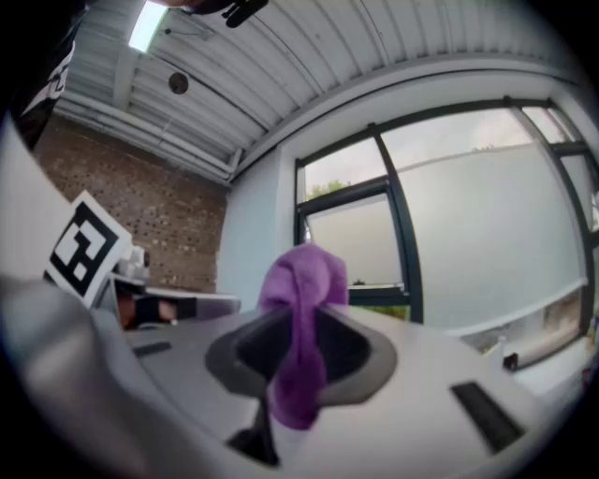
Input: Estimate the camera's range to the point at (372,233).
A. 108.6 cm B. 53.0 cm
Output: A
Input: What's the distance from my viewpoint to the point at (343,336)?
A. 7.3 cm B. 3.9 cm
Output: A
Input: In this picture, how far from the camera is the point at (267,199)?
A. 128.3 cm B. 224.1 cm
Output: A
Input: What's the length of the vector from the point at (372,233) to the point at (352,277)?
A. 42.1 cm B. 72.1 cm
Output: A
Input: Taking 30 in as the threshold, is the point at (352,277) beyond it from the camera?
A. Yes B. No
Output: A
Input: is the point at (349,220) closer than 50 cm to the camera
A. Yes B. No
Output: B
